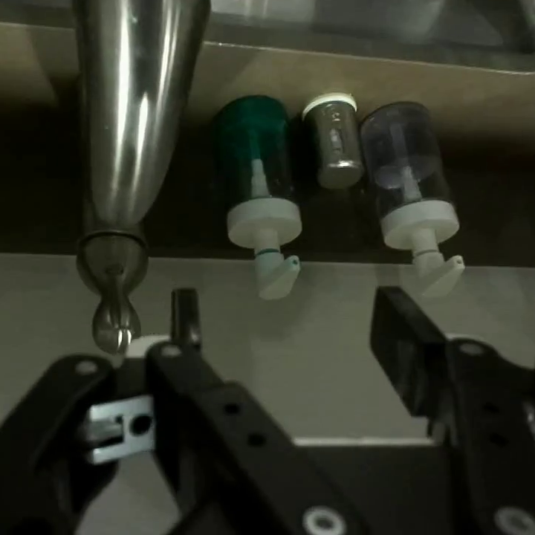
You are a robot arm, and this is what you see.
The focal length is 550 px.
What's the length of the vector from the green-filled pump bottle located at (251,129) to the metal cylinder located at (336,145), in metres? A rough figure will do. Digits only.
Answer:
0.07
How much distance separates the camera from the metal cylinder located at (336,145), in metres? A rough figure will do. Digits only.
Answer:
0.45
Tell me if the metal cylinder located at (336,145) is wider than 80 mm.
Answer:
no
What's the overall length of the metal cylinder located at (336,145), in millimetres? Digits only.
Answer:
82
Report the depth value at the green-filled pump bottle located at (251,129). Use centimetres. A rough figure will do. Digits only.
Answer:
46
